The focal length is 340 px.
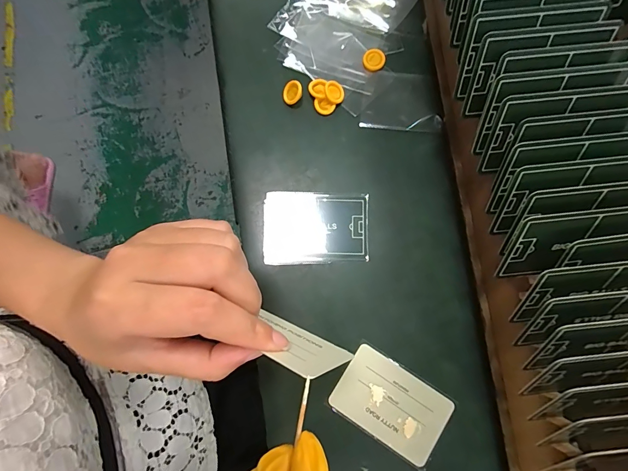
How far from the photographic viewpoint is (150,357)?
170 millimetres

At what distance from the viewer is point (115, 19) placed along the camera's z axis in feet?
3.961

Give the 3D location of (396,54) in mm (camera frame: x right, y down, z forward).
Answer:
(79, -172, 321)

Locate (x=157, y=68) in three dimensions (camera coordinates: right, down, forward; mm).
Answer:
(-549, -586, 1181)

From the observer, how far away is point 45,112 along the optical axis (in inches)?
45.71

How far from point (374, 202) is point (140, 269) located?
7.83 inches

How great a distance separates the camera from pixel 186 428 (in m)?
0.334

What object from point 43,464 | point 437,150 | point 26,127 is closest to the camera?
point 43,464

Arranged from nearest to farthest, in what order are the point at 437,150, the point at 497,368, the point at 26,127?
the point at 497,368, the point at 437,150, the point at 26,127

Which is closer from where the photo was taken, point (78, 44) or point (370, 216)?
point (370, 216)

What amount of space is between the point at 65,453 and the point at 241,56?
33.7cm

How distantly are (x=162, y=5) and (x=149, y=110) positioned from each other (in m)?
0.429

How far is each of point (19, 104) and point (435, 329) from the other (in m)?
1.532

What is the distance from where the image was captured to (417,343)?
270 mm

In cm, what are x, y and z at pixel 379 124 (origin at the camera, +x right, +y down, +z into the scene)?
(6.0, -10.2, 31.0)

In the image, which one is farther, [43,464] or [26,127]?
[26,127]

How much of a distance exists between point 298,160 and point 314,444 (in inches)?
8.83

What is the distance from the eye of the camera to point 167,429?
1.056 ft

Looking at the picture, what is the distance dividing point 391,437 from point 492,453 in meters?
0.075

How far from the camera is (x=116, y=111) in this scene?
1137mm

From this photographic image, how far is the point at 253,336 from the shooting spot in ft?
0.508

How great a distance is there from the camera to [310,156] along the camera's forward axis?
305 mm

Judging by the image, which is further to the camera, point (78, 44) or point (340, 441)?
point (78, 44)
